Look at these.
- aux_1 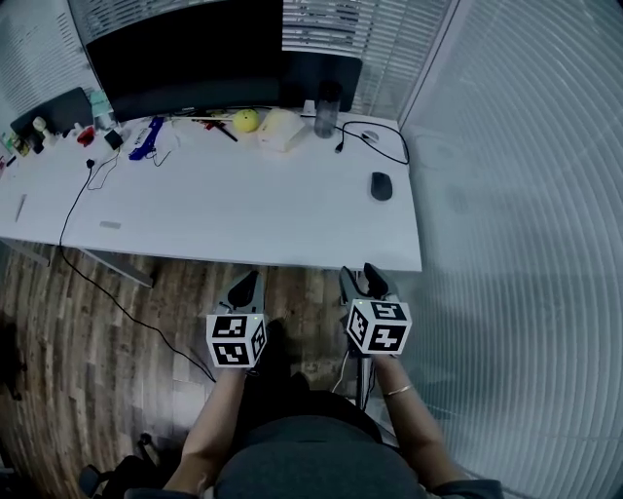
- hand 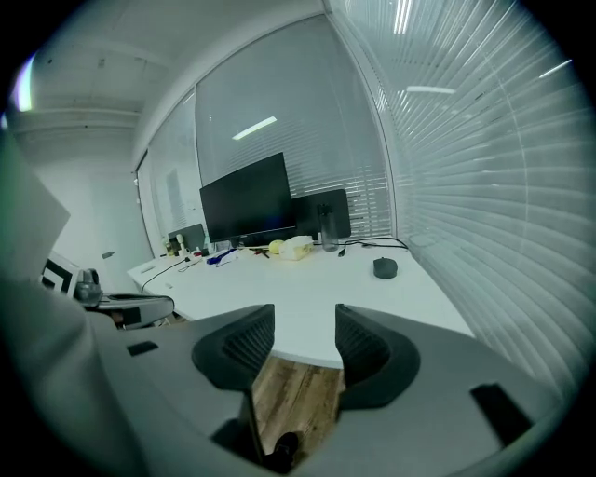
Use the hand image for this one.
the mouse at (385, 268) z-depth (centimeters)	31.9
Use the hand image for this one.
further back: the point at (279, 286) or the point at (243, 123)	point at (243, 123)
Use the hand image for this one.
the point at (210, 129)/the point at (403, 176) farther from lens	point at (210, 129)
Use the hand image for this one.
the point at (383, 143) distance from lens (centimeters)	53.8
